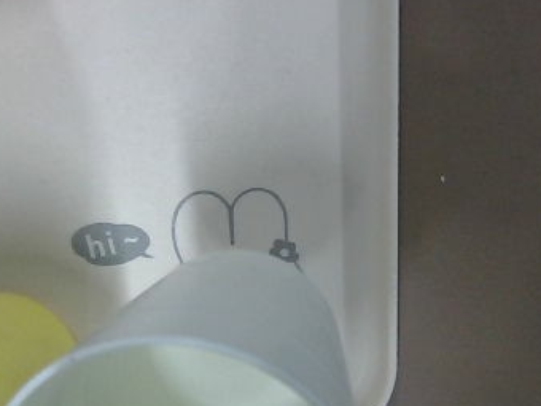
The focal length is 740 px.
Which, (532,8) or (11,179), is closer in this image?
(532,8)

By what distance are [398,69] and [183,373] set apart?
12.4cm

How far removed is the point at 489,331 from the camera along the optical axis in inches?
10.94

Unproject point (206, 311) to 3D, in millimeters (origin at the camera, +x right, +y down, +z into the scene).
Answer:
(-14, 23, 160)

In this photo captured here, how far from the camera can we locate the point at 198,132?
0.264m

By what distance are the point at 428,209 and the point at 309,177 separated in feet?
0.149

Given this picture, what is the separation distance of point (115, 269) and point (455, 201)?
129 millimetres

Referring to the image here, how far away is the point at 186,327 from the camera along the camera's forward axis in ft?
0.488

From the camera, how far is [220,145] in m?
0.265

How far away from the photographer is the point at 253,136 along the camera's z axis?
0.865ft

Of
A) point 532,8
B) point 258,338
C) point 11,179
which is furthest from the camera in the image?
point 11,179

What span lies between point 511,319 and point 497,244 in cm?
3.1

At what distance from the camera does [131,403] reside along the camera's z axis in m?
0.205

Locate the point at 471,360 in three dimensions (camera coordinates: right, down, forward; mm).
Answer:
(78, 61, 281)

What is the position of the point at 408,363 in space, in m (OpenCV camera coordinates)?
(0.053, 0.062, 0.283)

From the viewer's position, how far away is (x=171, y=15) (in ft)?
0.835

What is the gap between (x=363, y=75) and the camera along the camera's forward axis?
0.835ft

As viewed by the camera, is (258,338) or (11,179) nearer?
(258,338)

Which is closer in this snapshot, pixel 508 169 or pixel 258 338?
pixel 258 338

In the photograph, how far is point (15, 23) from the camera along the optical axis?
25.7 centimetres

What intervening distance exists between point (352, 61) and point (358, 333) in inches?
4.00

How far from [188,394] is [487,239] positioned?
123 millimetres

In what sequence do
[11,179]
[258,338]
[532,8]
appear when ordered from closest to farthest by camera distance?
[258,338]
[532,8]
[11,179]
